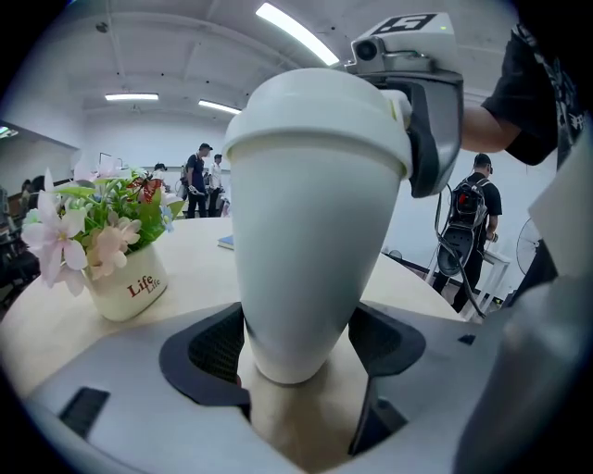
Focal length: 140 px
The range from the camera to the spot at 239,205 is 4.5cm.
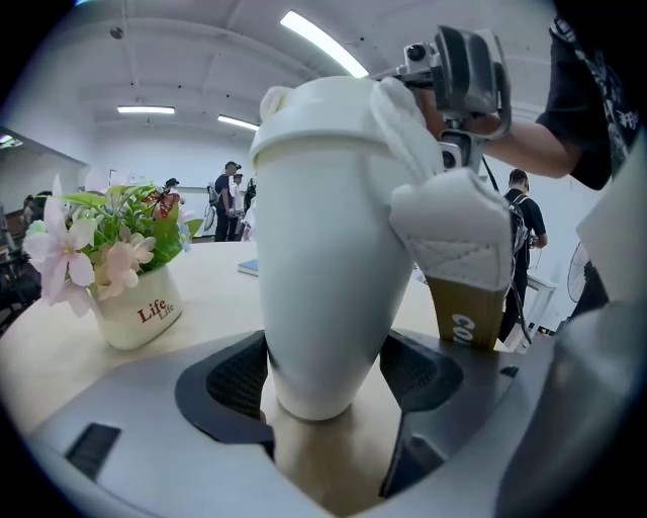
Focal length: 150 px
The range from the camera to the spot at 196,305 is 20.2cm.
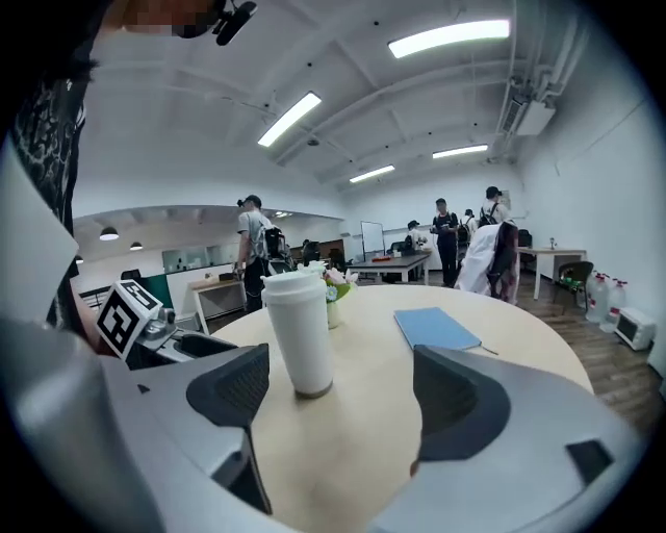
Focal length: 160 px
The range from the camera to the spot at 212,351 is 19.5cm.
